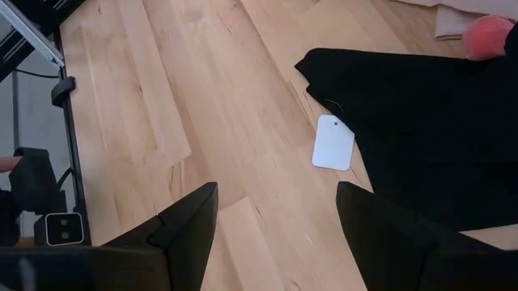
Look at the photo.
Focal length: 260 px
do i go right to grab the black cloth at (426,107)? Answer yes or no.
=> Yes
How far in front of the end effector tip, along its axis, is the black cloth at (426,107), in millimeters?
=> Estimated 127 millimeters.
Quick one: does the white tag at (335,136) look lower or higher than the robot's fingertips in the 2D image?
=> The white tag at (335,136) is higher in the 2D image.
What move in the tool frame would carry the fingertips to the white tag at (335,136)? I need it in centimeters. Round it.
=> You'd move 7 centimeters right, 2 centimeters down and 15 centimeters forward.
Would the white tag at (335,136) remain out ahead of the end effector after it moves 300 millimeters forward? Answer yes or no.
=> No
